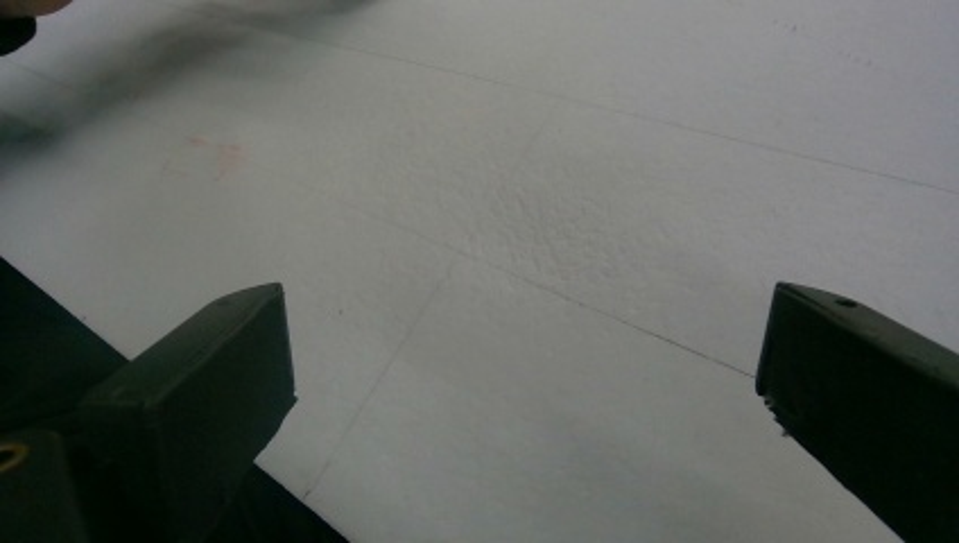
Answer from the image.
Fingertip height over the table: 7.0 centimetres
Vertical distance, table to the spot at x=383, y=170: 0.0 centimetres
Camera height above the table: 17.2 centimetres
